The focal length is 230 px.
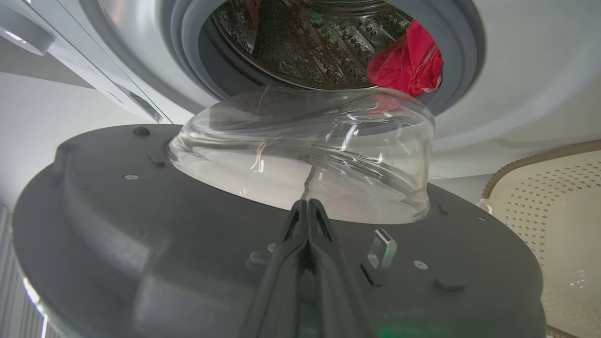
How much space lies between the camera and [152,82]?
0.930ft

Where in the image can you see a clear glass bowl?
(305,155)

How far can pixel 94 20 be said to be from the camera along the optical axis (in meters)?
0.18

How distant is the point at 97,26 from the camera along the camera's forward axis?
0.19 meters

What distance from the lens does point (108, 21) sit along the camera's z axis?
0.622 feet

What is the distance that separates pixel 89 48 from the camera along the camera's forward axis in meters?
0.22

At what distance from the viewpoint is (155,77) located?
28.0 cm
